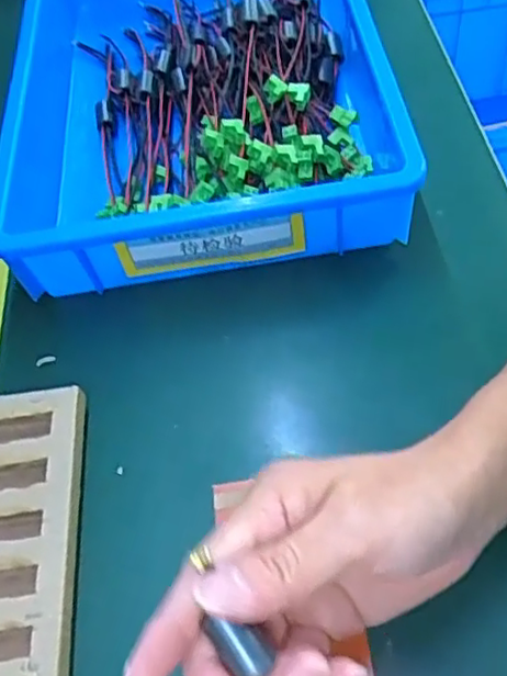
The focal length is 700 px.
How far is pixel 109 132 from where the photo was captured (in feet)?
2.00

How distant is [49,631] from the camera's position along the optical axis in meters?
0.36

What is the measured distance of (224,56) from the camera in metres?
0.60

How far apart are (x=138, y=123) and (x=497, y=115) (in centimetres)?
98.9

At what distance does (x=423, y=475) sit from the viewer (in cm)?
29.2

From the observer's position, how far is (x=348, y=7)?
609 millimetres

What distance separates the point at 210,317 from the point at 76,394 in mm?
107

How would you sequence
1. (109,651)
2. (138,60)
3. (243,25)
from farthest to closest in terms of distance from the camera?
(138,60), (243,25), (109,651)

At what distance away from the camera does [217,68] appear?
1.985 ft

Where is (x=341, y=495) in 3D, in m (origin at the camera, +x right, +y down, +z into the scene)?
(0.035, 0.062, 0.277)

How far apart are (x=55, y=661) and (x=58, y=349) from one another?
0.696ft

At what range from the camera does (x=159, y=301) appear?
0.51m

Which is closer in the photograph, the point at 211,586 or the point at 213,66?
the point at 211,586

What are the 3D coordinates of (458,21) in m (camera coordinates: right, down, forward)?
(0.353, -0.546, 1.192)

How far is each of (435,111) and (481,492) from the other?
1.398ft

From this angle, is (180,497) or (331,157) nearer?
(180,497)

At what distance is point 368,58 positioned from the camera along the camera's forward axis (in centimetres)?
53.5

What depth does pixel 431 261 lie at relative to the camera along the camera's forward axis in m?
0.49

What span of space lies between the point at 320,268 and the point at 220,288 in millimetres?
75

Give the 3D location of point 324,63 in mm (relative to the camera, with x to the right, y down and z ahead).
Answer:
(61, -238, 602)

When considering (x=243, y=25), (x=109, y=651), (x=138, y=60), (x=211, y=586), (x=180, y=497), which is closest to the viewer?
(x=211, y=586)

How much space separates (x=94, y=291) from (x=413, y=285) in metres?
0.23

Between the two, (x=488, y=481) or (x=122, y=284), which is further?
(x=122, y=284)
